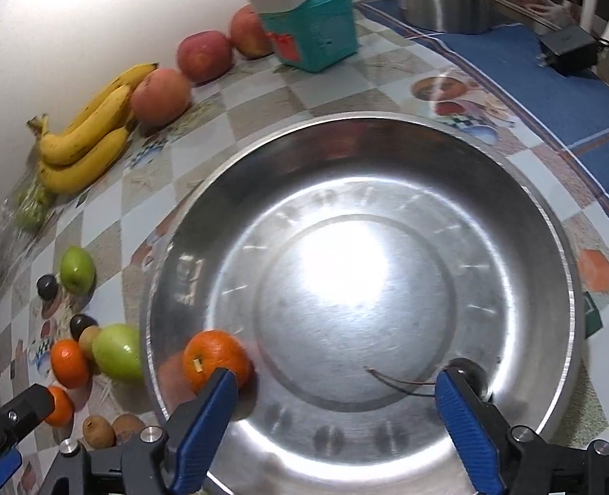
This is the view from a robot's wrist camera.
the surface at [158, 289] / the surface at [271, 139] distance:
11.8 centimeters
the surface at [425, 120] / the surface at [441, 326] distance:
12.3 centimeters
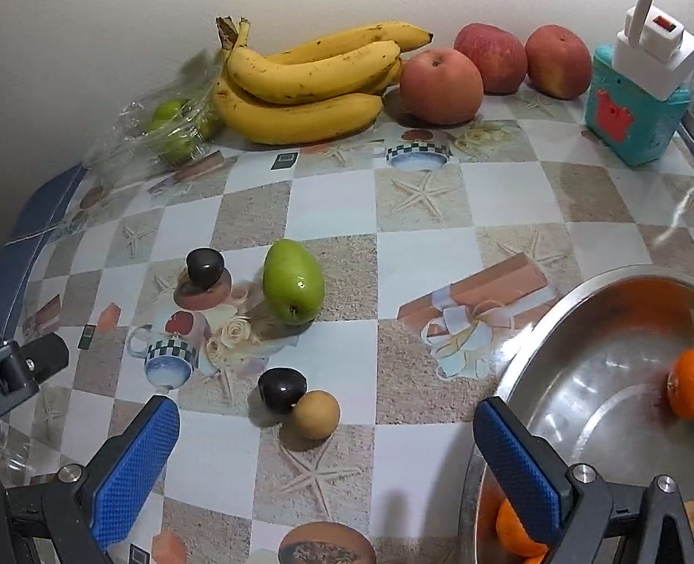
the surface at [91, 224] / the surface at [421, 85] distance:
38.8 centimeters
the surface at [224, 232] / the surface at [248, 75] distance:
15.0 centimeters
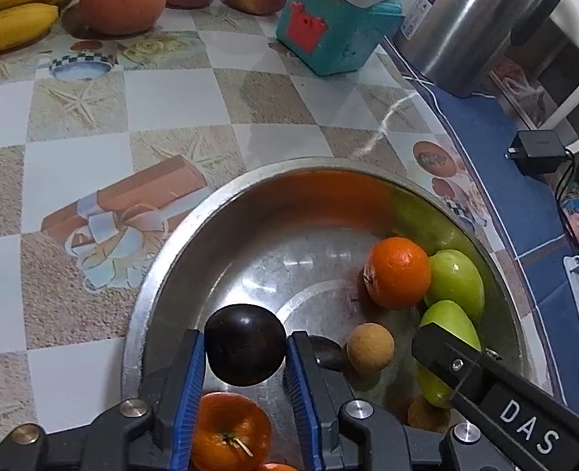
the surface at [15, 86] / the surface at [440, 465] distance:
29.8 centimeters
the surface at [504, 131] / the surface at [146, 408] distance:
50.4 centimeters
